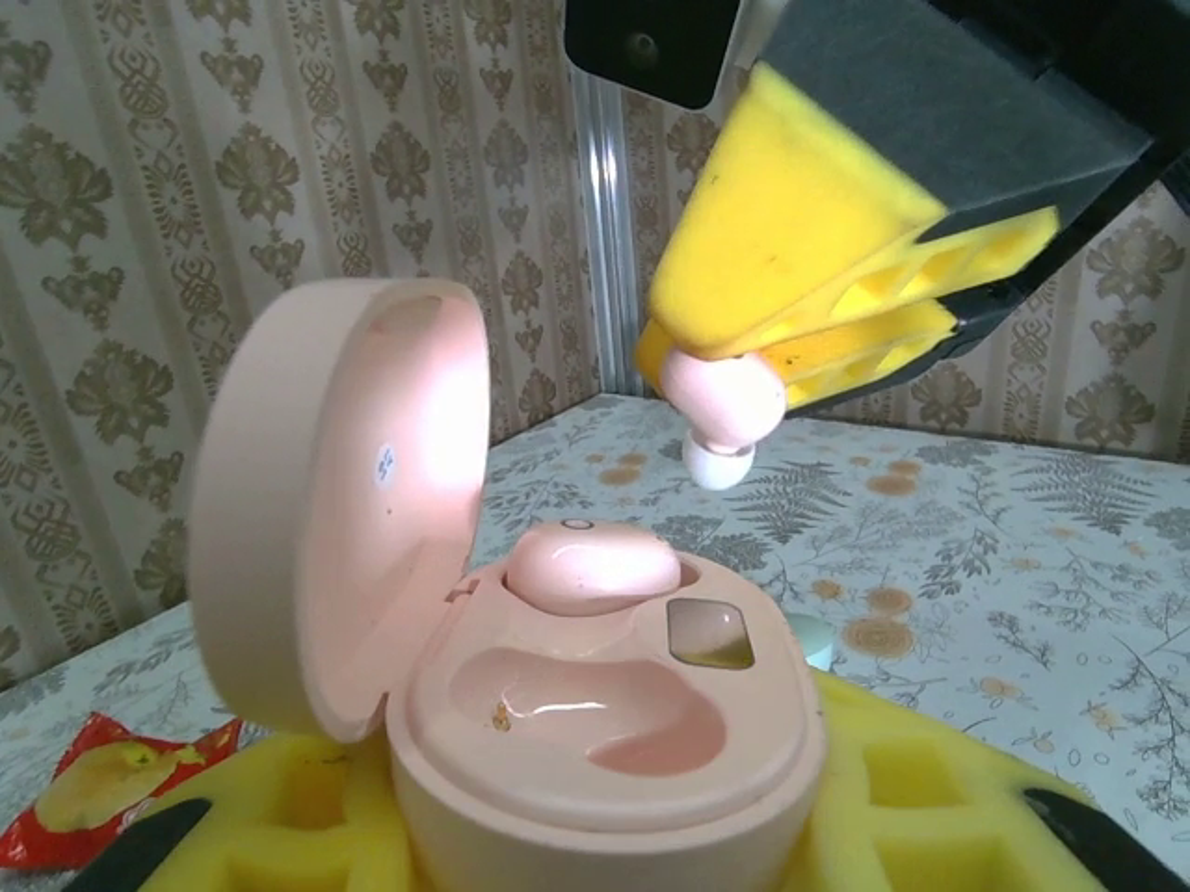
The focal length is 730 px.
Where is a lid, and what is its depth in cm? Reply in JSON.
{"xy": [344, 502], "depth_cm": 6.6}
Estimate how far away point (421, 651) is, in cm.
7.0
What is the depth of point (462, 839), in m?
0.051
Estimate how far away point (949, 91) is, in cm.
10.0
